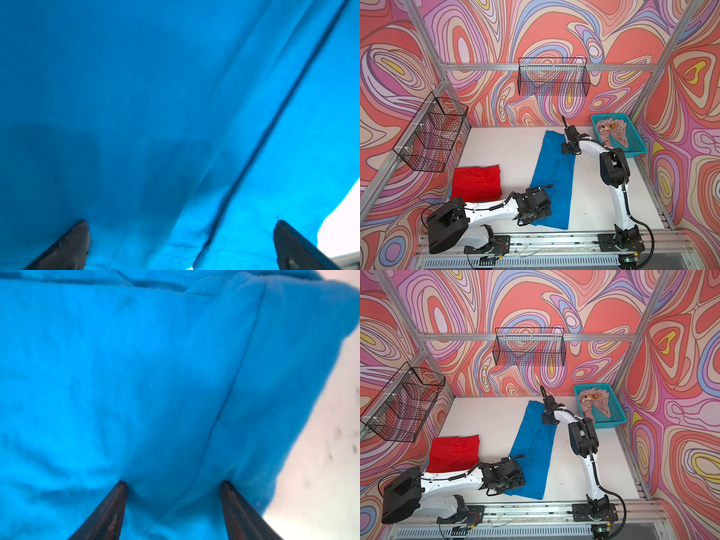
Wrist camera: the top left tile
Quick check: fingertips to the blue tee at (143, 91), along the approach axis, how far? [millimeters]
around 21 millimeters
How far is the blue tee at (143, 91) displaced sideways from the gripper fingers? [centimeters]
1.6 centimeters left
